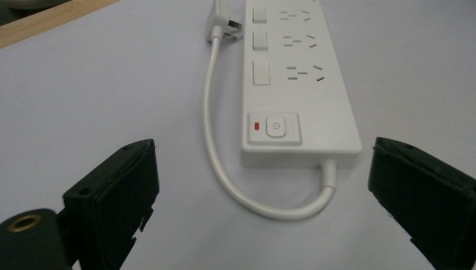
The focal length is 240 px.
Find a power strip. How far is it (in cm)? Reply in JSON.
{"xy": [300, 132], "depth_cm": 17.7}
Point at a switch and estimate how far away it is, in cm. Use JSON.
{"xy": [258, 11], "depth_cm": 25.8}
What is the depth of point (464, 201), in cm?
6.0
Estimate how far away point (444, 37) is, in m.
0.273
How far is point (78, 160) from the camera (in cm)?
19.5
